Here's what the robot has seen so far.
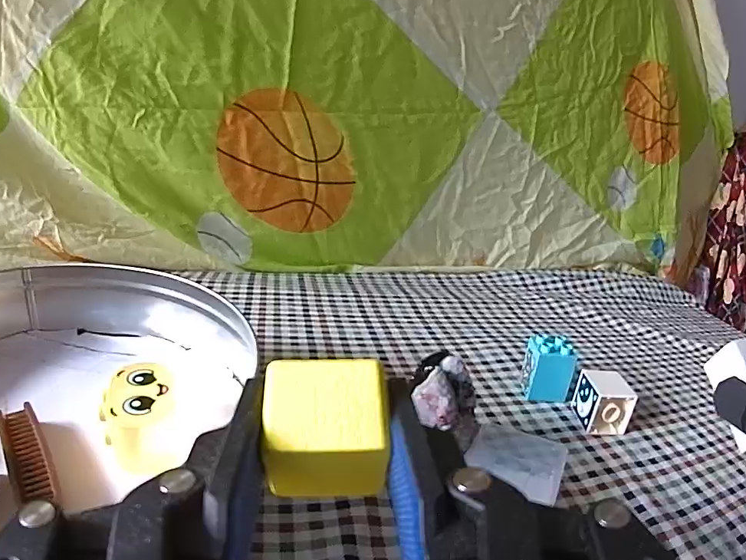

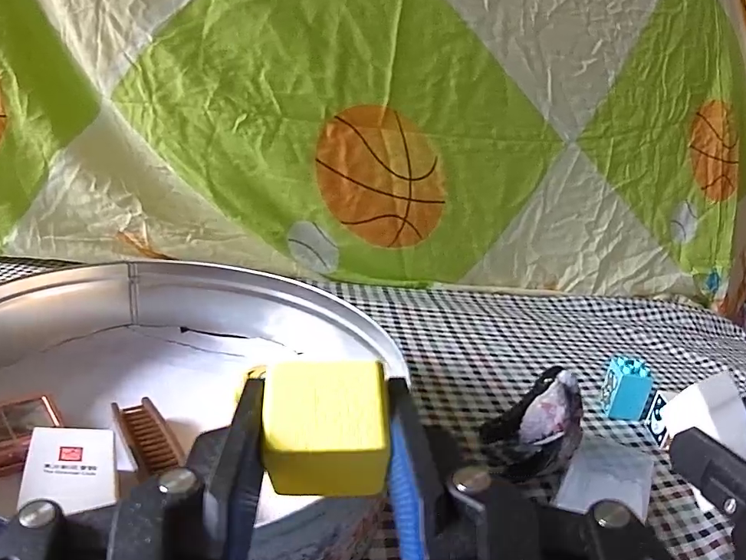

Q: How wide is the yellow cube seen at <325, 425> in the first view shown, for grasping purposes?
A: In reality, the yellow cube seen at <325, 425> in the first view shown is 0.028 meters wide.
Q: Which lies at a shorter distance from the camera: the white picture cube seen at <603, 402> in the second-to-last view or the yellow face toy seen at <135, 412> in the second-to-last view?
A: Comparing the white picture cube seen at <603, 402> in the second-to-last view with the yellow face toy seen at <135, 412> in the second-to-last view, the nearer to the camera is the yellow face toy.
